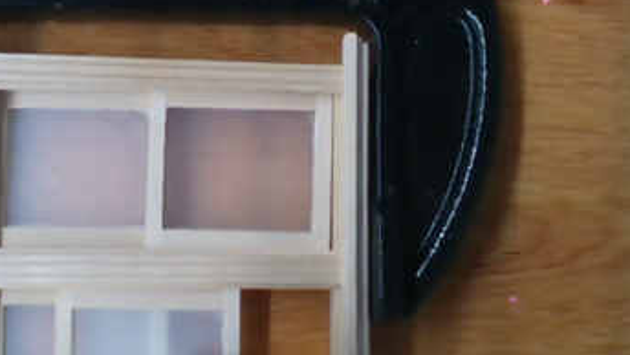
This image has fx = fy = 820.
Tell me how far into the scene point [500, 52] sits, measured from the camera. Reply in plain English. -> Maybe 27.1 centimetres.
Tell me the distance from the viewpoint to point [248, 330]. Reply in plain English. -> The camera is 27.5 centimetres from point [248, 330].
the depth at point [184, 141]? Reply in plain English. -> Estimated at 27.0 centimetres.
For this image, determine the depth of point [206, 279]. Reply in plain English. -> It's 26.3 centimetres away.
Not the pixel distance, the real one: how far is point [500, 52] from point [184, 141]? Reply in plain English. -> Straight line: 10.5 centimetres.
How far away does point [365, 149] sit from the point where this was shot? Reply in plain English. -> Approximately 26.1 centimetres.
